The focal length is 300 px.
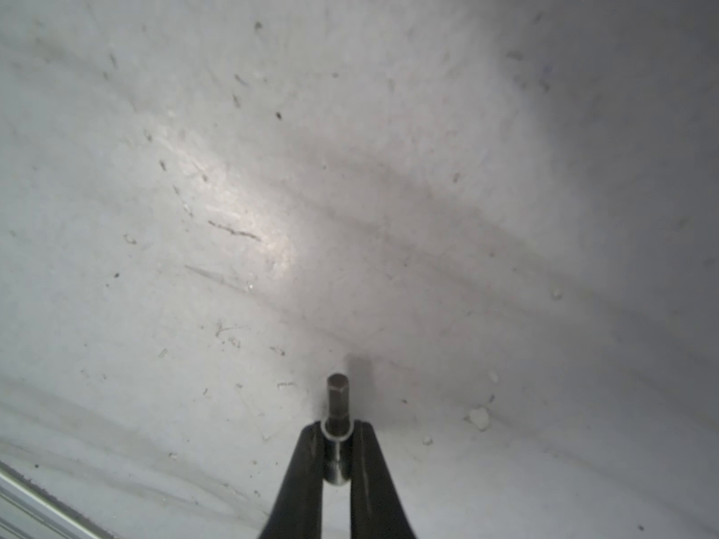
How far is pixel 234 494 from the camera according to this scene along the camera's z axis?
119 millimetres

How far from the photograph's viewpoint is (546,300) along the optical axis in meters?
0.08

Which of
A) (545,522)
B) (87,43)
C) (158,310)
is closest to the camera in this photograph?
(87,43)

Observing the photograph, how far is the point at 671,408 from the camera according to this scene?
0.09m

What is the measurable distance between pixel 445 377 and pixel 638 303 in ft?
0.16

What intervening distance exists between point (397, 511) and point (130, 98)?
4.07 inches

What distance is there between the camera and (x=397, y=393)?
0.09 m

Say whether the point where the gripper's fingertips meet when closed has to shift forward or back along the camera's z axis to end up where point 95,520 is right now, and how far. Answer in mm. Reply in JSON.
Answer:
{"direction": "forward", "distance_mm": 38}

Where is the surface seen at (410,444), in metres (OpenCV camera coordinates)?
(0.016, 0.054, 0.102)

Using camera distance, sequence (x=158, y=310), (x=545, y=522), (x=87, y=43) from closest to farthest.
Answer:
(x=87, y=43), (x=158, y=310), (x=545, y=522)

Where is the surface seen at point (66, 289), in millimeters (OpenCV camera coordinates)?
(-90, 6, 87)

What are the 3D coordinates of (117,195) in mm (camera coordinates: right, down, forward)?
(-64, -18, 75)

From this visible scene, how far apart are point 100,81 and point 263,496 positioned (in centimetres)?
13.7

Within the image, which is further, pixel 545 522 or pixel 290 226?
pixel 545 522

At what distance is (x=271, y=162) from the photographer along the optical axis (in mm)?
70

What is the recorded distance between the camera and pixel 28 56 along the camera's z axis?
64mm

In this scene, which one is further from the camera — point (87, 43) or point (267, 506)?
point (267, 506)

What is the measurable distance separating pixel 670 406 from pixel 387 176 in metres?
0.10

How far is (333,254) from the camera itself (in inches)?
3.07

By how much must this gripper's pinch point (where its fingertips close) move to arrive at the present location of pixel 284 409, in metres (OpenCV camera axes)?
(-0.020, -0.007, 0.004)

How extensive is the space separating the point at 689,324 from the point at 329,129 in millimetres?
98

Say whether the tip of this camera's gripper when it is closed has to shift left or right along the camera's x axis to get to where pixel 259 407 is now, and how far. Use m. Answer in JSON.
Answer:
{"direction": "left", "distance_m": 0.028}

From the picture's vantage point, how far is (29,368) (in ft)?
0.33

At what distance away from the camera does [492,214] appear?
72 mm

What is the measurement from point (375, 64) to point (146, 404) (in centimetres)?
12.2

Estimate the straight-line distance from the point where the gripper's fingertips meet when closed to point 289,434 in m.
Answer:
0.02

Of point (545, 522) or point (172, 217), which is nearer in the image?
point (172, 217)
